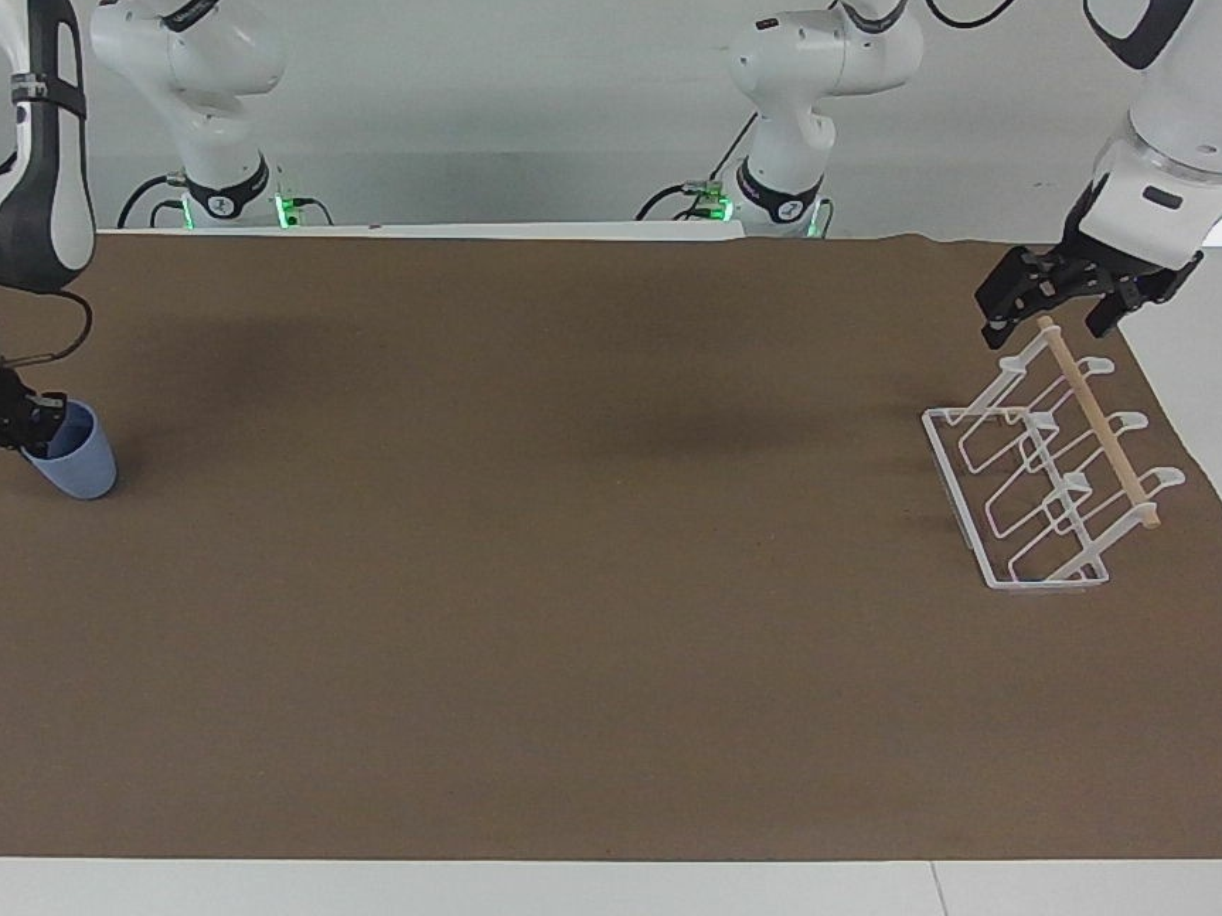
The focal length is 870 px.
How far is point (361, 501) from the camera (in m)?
0.99
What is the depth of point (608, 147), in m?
1.89
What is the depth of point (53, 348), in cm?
111.1
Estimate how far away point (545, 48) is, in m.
1.69
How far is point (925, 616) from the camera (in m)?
0.92
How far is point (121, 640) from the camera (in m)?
0.90
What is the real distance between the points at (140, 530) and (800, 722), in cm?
72.5
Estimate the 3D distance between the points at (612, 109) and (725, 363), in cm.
89.9
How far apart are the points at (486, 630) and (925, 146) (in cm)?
160.2
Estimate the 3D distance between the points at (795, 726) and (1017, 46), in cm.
153.1
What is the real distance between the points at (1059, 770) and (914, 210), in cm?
153.0
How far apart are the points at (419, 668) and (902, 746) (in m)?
0.48
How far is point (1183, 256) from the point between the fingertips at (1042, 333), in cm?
20.7
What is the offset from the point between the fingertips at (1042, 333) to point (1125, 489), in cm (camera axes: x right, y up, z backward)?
13.4, -14.1, -8.9
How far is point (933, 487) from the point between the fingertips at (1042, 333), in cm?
32.1
